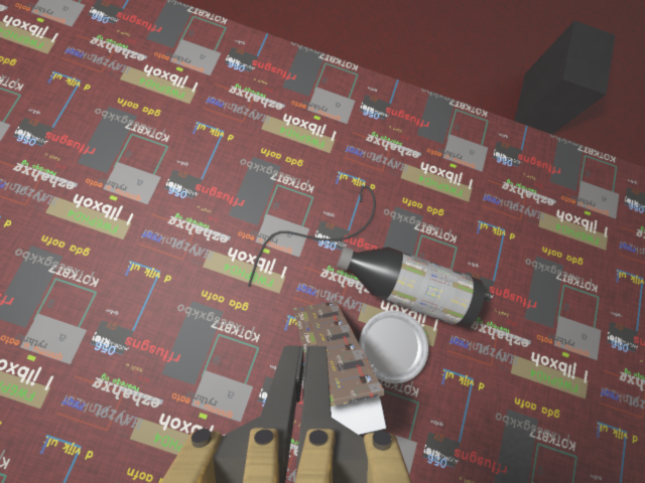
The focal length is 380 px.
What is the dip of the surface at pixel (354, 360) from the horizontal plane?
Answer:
63 deg.
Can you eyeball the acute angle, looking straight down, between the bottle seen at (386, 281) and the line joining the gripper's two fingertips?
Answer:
19 deg.
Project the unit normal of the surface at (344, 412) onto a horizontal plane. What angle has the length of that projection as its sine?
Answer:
0 deg.
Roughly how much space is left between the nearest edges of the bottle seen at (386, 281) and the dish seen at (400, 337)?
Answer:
0.9 cm.
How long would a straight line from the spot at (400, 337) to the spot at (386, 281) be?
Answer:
9.6 cm.
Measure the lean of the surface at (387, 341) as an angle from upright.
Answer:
90 deg.
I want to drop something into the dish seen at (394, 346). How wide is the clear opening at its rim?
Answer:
8.7 cm.
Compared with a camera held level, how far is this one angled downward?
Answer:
75 deg.
